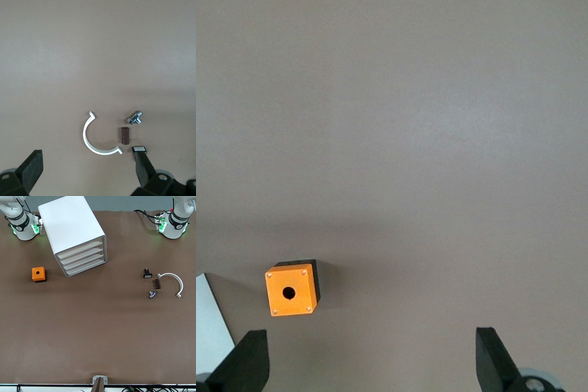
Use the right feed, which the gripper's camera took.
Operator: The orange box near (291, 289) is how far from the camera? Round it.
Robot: Approximately 59 cm.
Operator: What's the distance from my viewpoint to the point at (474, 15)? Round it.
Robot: Approximately 59 cm.
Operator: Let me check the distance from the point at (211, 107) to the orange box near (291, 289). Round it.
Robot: Approximately 35 cm.
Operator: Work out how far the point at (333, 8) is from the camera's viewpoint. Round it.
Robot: Approximately 60 cm.
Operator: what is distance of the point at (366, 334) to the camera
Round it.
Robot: Approximately 65 cm.
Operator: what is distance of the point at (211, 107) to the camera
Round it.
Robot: Approximately 62 cm.
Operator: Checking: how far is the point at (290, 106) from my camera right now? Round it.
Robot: Approximately 62 cm.
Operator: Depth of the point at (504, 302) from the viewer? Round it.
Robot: Approximately 64 cm.
